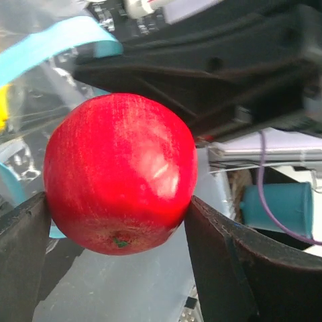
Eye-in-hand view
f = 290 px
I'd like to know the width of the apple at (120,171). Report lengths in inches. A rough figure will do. 3 inches
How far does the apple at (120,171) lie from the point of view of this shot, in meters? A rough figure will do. 0.11 meters
